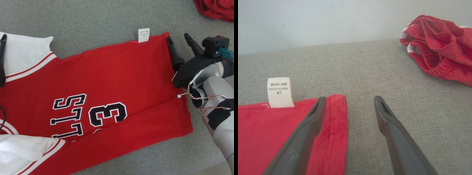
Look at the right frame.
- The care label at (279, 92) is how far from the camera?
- 12 cm.
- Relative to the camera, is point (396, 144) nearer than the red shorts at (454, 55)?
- Yes.
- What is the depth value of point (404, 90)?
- 16 cm.
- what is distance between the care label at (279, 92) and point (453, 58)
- 19 cm.
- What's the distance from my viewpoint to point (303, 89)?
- 16 cm.
